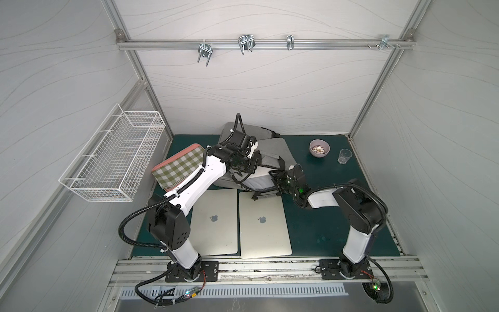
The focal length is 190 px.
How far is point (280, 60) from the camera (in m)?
0.892
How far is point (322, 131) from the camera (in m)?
1.249
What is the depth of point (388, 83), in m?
0.948
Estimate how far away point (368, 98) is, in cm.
105.1
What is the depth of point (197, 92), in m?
1.020
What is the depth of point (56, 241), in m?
0.538
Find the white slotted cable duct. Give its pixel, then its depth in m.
(232, 291), 0.718 m
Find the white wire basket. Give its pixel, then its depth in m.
(111, 166), 0.697 m
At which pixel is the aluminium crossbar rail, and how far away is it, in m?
(120, 44), 0.783 m
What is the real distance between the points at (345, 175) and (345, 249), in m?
0.521
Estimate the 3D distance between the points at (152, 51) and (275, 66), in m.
0.566
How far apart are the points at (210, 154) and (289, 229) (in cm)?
54.3
